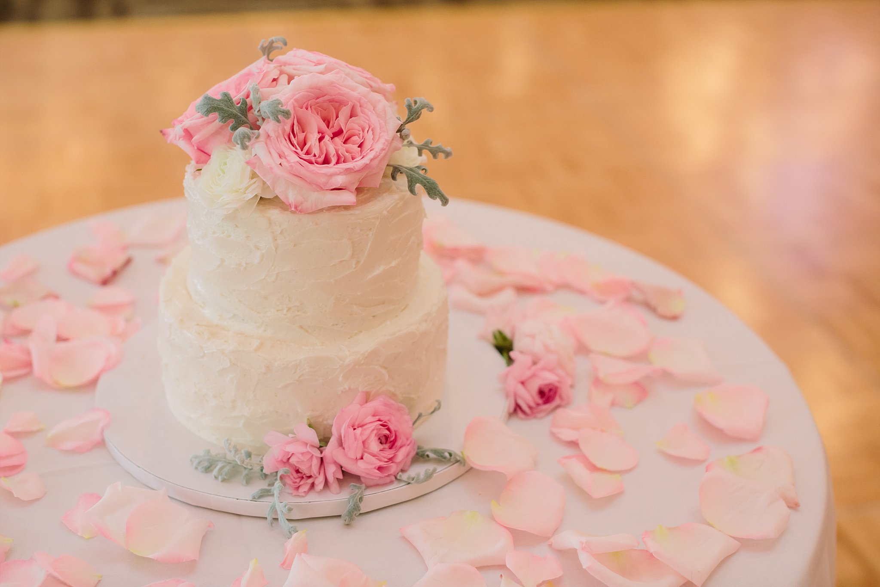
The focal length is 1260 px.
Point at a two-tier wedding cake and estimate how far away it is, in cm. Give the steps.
Pixel: (300, 254)
Opposite edges: (286, 430), (314, 53)
Size in the image = sqrt((314 - 286)^2 + (430 - 53)^2) = 378 px
True size ≈ 27.2 cm
Depth = focal length * true size / size in the image = 1260 * 27.2 / 378 = 90.7 cm
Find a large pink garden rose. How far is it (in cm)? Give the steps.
Pixel: (325, 142)
Opposite edges: (268, 184), (383, 98)
Size in the image = sqrt((383 - 268)^2 + (184 - 98)^2) = 144 px
True size ≈ 9.9 cm
Depth = focal length * true size / size in the image = 1260 * 9.9 / 144 = 86.6 cm
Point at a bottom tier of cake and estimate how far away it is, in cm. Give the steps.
Pixel: (293, 371)
Opposite edges: (163, 374), (444, 353)
Size in the image = sqrt((444 - 163)^2 + (374 - 353)^2) = 282 px
True size ≈ 20.8 cm
Depth = focal length * true size / size in the image = 1260 * 20.8 / 282 = 92.9 cm
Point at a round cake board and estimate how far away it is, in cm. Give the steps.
Pixel: (176, 445)
Opposite edges: (105, 438), (503, 413)
Size in the image = sqrt((503 - 105)^2 + (438 - 413)^2) = 399 px
True size ≈ 30.9 cm
Depth = focal length * true size / size in the image = 1260 * 30.9 / 399 = 97.6 cm
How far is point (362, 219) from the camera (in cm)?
89.2
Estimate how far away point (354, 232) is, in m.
0.893
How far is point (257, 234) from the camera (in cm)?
88.4
